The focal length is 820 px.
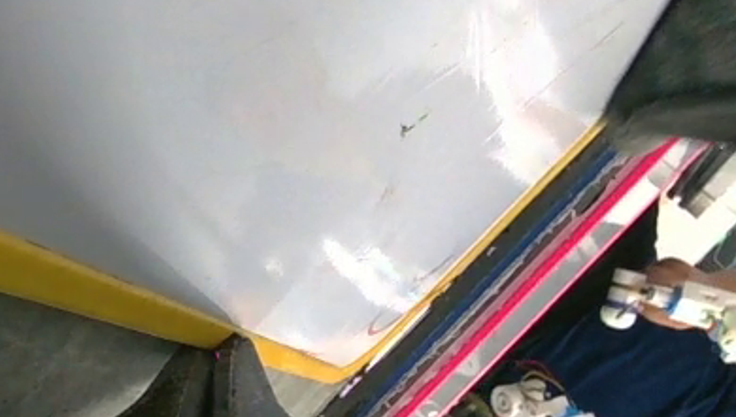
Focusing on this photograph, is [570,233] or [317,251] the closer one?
[317,251]

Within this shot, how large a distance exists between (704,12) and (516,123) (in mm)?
61

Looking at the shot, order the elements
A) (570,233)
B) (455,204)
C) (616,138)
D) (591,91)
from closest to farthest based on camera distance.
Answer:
(455,204) < (591,91) < (616,138) < (570,233)

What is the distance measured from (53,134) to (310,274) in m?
0.088

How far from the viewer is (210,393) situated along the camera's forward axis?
109 millimetres

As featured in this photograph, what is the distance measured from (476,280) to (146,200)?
10.26 inches

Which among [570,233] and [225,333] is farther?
[570,233]

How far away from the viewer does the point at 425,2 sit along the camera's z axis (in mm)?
113

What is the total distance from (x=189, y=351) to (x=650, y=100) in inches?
6.41

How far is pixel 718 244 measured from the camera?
1.189 meters

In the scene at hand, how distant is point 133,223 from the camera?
94 millimetres

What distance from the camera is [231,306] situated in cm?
13.7

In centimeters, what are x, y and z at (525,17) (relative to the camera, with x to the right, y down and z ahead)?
(2.6, -3.3, 14.7)

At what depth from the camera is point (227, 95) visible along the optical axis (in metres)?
0.091

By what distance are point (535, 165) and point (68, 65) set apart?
186 mm

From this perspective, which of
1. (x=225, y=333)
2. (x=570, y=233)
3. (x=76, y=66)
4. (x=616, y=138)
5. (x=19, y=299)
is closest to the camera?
(x=76, y=66)

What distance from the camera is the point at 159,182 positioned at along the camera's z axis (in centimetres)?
9.2

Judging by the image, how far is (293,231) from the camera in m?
0.135

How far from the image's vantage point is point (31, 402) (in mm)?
111

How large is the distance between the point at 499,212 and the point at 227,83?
0.172m

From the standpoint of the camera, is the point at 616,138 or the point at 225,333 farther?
the point at 616,138

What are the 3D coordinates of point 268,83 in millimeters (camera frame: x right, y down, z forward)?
(-12, -15, 96)

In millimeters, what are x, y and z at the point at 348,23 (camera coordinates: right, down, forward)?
(-3, -22, 101)
